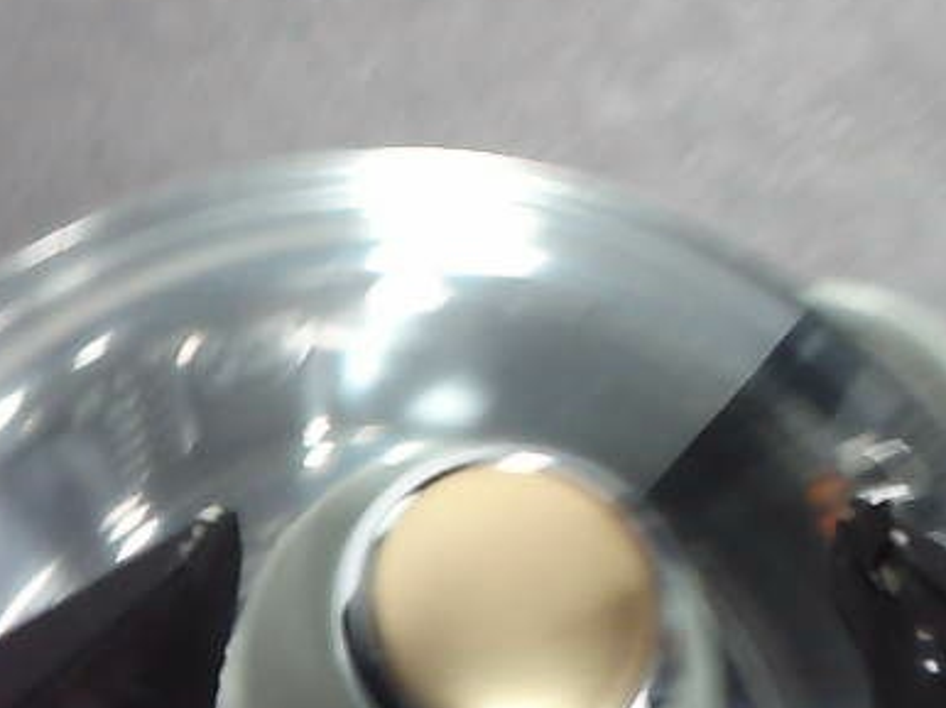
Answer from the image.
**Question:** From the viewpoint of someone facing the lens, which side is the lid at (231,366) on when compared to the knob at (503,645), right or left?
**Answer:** Right.

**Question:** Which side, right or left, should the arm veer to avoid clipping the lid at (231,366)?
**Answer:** Right.

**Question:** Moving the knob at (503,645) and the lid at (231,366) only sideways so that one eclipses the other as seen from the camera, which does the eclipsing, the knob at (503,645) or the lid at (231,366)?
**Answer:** The knob.

